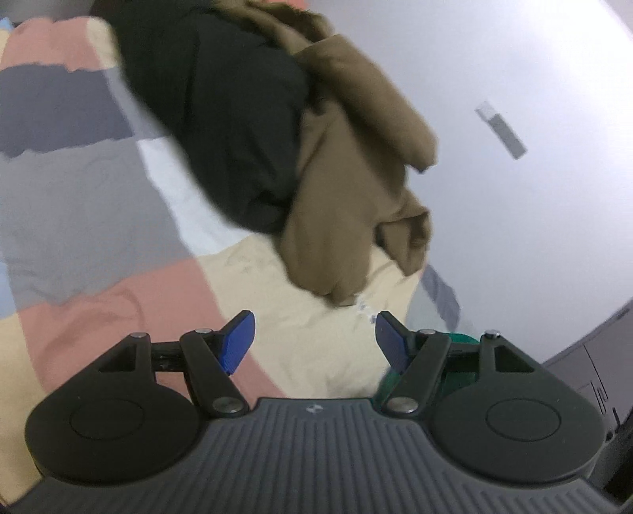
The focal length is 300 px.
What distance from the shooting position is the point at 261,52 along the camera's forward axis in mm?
314

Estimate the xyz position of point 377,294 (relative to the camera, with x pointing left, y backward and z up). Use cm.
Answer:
(-10.4, -49.5, -7.8)

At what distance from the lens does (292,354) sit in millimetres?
290

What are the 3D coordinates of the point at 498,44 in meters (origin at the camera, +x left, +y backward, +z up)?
(-0.977, -1.080, 1.092)

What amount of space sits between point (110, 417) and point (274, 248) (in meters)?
0.319

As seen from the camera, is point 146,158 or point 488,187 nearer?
point 146,158

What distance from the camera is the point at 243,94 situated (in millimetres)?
306

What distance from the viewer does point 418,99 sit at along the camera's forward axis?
139.6 cm

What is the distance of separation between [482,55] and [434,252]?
1151 mm

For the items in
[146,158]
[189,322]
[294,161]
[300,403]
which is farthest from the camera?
[294,161]

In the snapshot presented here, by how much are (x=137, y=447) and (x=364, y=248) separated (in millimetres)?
352

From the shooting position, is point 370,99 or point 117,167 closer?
point 117,167

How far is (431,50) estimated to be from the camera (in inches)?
49.95

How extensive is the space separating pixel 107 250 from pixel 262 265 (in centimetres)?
17.2

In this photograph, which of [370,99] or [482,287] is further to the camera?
[482,287]

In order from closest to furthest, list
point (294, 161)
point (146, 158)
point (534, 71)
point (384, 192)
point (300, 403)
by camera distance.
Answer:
point (300, 403)
point (146, 158)
point (294, 161)
point (384, 192)
point (534, 71)

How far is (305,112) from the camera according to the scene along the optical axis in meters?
0.357

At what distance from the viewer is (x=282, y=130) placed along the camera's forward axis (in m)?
0.327

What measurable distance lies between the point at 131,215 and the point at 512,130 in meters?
1.646

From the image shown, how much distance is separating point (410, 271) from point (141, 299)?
523 millimetres

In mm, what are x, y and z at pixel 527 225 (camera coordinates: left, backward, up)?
(-1135, -1299, 122)

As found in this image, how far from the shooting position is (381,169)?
406 millimetres

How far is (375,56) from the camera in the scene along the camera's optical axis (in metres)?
1.417
